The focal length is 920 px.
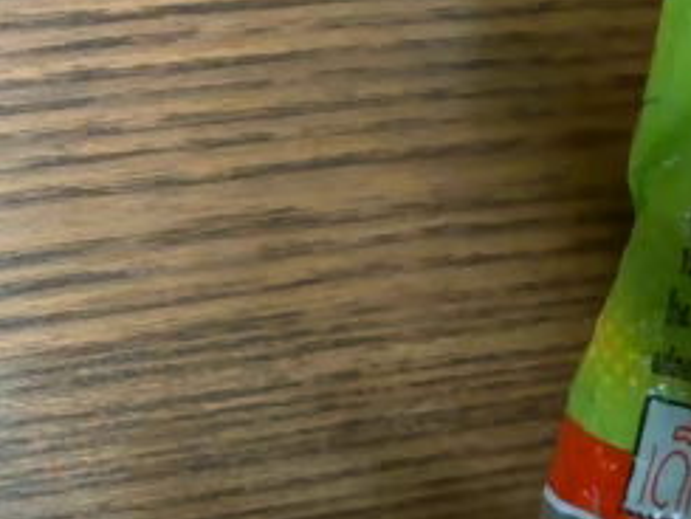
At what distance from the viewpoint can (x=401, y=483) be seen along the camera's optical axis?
0.100 metres

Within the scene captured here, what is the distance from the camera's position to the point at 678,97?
86 mm

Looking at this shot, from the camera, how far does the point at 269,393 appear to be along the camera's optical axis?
0.096 metres

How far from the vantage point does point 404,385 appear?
0.098m

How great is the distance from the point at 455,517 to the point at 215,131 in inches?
1.95

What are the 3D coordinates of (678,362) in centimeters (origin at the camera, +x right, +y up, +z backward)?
(3.1, -1.0, -8.5)

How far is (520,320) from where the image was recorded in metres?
0.099

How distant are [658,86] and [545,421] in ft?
0.125

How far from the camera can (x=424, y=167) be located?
95mm

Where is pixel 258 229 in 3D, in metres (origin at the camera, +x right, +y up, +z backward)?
(-0.009, 0.003, -0.093)

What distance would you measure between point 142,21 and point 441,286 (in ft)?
0.131

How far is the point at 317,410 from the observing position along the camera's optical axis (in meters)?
0.097

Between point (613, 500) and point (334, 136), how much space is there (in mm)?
45

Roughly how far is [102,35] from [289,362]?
0.037 metres

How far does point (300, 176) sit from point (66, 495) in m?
0.041

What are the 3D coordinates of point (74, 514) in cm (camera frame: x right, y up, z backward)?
(-2.8, -2.7, -9.5)

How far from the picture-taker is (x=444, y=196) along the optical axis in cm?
9.6

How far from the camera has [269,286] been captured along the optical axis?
0.094m
